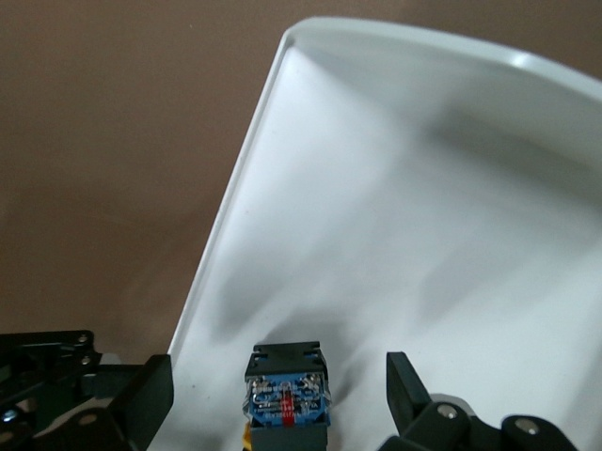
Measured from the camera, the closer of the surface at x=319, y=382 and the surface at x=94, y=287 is the surface at x=319, y=382.
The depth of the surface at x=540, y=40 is 12 inches.
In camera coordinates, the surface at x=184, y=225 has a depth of 12 inches.
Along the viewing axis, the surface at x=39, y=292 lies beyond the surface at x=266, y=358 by 6 inches.
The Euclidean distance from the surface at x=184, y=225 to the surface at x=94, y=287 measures 4 inches.
